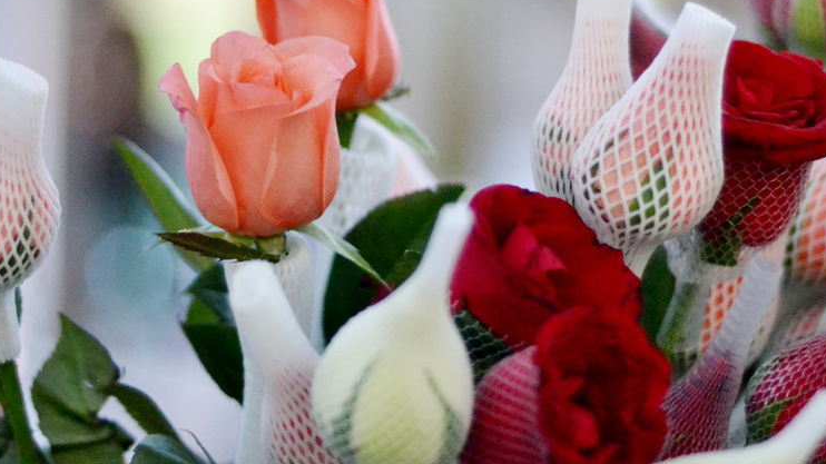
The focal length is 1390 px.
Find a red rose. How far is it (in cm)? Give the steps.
Location: (769, 142)
Endpoints: (729, 263), (799, 55)
Size in the image = √((799 − 729)² + (263 − 55)²) = 219 px
Actual size ≈ 6.7 cm
Depth = focal length × actual size / size in the image = 1390 × 6.7 / 219 = 42.5 cm
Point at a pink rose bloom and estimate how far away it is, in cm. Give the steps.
Location: (262, 130)
Endpoints: (252, 235), (269, 46)
Size in the image = √((269 − 252)² + (235 − 46)²) = 190 px
Actual size ≈ 5.7 cm
Depth = focal length × actual size / size in the image = 1390 × 5.7 / 190 = 41.7 cm
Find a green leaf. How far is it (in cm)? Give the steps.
Location: (383, 249)
Endpoints: (323, 324), (441, 184)
Size in the image = √((441 − 323)² + (324 − 184)²) = 183 px
Actual size ≈ 6.6 cm
Depth = focal length × actual size / size in the image = 1390 × 6.6 / 183 = 50.1 cm
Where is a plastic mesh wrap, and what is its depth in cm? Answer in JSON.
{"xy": [0, 213], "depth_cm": 43.1}
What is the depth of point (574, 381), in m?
0.357
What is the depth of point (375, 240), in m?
0.496
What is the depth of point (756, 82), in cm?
43.4
